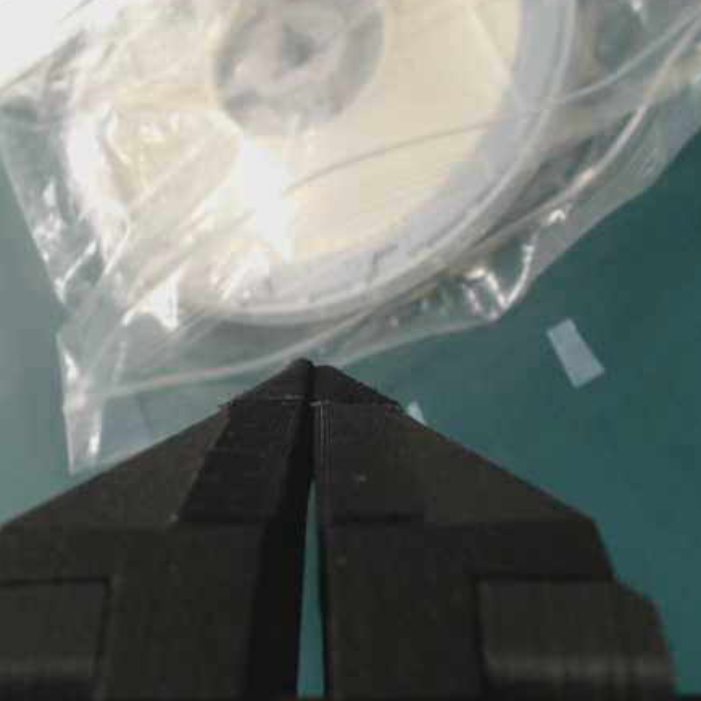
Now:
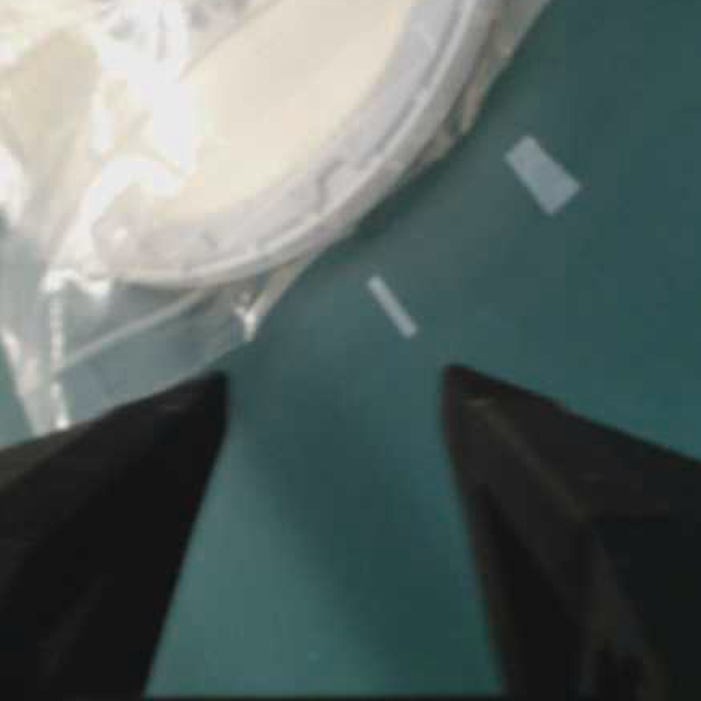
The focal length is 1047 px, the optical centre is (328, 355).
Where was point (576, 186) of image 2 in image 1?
[601, 369]
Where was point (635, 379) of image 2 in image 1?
[611, 535]
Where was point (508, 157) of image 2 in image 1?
[548, 332]
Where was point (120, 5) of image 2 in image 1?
[255, 124]
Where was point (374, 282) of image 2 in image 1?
[412, 408]
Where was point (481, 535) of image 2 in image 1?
on the gripper
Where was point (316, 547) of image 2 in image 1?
[303, 612]
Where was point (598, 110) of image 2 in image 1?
[630, 314]
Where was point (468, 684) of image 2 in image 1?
out of view
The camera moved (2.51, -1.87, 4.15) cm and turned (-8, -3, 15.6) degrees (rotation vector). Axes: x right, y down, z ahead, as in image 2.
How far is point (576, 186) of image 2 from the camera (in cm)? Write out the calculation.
Same point in image 1: (601, 369)
Lens distortion: small
Without the rotation = (601, 369) rotated by (8, 3, -15.6) degrees = (637, 139)
Disparity in x = 637 - 576 = 61 px
Pixels from centre = 637 - 328 = 309 px
Depth = (focal length * move right - pixels from centre * move ahead) / disparity = (1047 * 2.51 - 309 * 4.15) / 61 = (2627.97 - 1282.35) / 61 = 1345.62 / 61 = 22.1 cm
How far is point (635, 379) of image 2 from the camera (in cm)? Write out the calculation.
Same point in image 1: (611, 535)
Lens distortion: small
Without the rotation = (611, 535) rotated by (8, 3, -15.6) degrees = (686, 300)
Disparity in y = 300 - 379 = -79 px
Pixels from centre = 300 - 355 = -55 px
Depth = (focal length * move down - pixels from centre * move ahead) / disparity = (1047 * (-1.87) - (-55) * 4.15) / (-79) = (-1957.89 - (-228.25)) / (-79) = -1729.64 / (-79) = 21.9 cm
